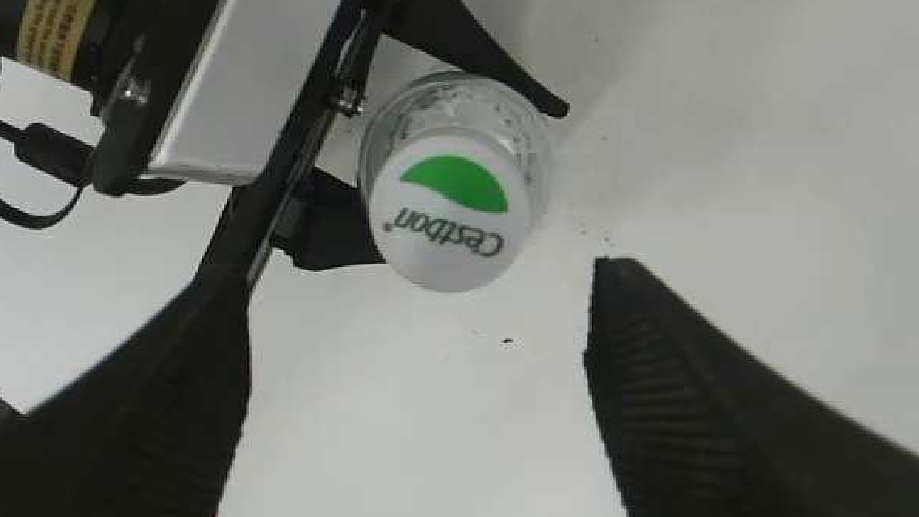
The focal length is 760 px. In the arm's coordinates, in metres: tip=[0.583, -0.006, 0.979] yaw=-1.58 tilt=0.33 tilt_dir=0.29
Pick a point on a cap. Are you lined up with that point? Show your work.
Cap: pixel (454, 218)
Spot straight below the gripper: (433, 275)
Offset right in the picture: about 0.004 m
Offset up in the picture: about 0.012 m
Picture right, in the arm's axes = (cos(yaw), sin(yaw)) = (cos(-1.58), sin(-1.58)) = (-0.009, -1.000)
Picture up, in the arm's axes = (-sin(yaw), cos(yaw)) = (1.000, -0.009)
Move = offset right * picture right + offset up * picture up = 0.004 * (-0.009, -1.000) + 0.012 * (1.000, -0.009) = (0.012, -0.004) m
Target = tip + move = (0.583, -0.006) + (0.012, -0.004) = (0.595, -0.010) m
Length of the move = sqrt(0.012^2 + (-0.004)^2) = 0.013 m
Lined up (within 0.02 m)? 0.013 < 0.02, so yes
